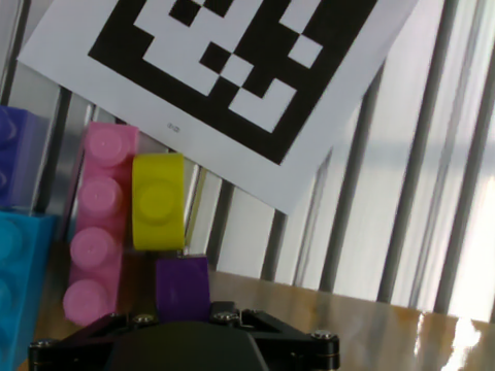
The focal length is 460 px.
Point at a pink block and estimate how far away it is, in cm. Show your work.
Location: (110, 142)
Endpoints: (76, 221), (125, 228)
Span in the image = sqrt((125 - 76)^2 + (228 - 221)^2) = 49 px
True span ≈ 3.0 cm
Depth = focal length * true span / span in the image = 460 * 3.0 / 49 = 28.2 cm
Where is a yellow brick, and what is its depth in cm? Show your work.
Location: (158, 169)
Endpoints: (158, 155), (158, 249)
Span in the image = 249 - 155 = 94 px
True span ≈ 5.8 cm
Depth = focal length * true span / span in the image = 460 * 5.8 / 94 = 28.4 cm
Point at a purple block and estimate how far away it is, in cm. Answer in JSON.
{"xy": [7, 132], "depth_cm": 28.0}
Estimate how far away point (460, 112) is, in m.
0.317
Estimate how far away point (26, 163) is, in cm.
30.8
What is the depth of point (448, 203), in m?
0.317
